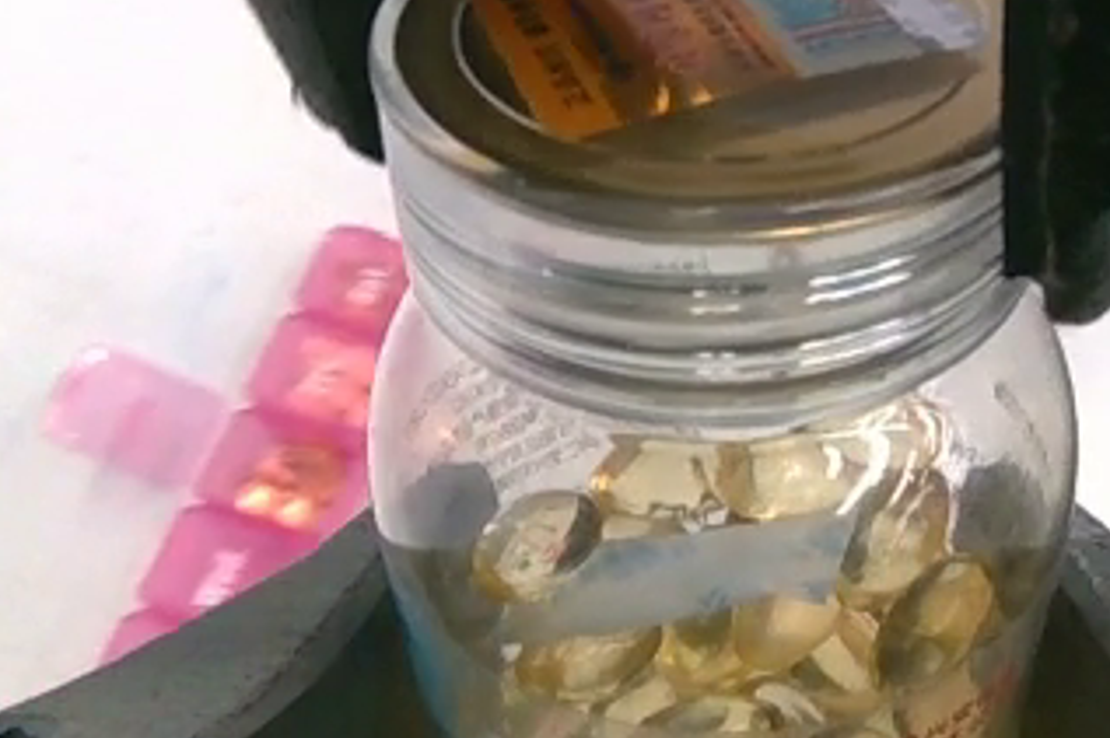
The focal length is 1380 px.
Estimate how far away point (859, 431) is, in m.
0.089
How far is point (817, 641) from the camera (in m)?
0.092
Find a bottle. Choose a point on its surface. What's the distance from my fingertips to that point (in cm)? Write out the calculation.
Where the fingertips would meet: at (733, 477), depth ≈ 14.9 cm
Bottle: at (726, 400), depth ≈ 8.4 cm
Ahead = object depth - fingertip depth = 8.4 - 14.9 = -6.5 cm
Right of the fingertips ≈ 0.0 cm
Down from the fingertips ≈ -1.2 cm
Total distance = sqrt(ahead^2 + right^2 + down^2) = sqrt((-6.5)^2 + 0.0^2 + (-1.2)^2) = 6.6 cm
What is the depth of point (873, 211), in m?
0.077
